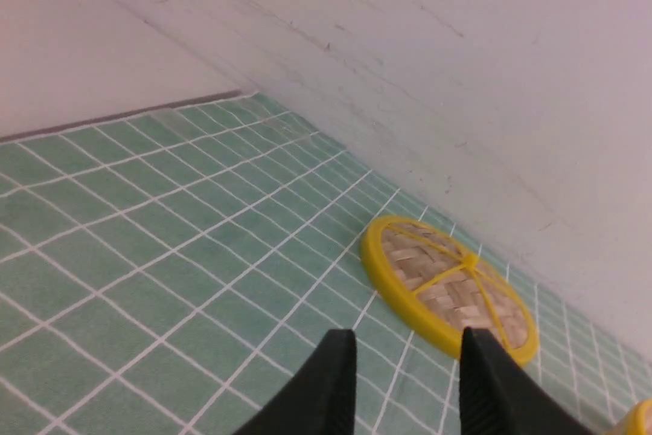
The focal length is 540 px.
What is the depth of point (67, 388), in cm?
27.8
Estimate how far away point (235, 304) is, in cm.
39.8
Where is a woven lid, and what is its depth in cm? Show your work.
Pixel: (451, 281)
Endpoints: (378, 234), (529, 337)
Size in pixels = √((529 − 378)² + (337 − 234)²) = 183 px
True size ≈ 19.7 cm
Distance = focal length × true size / size in pixels = 540 × 19.7 / 183 = 58.1 cm
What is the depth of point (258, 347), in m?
0.377
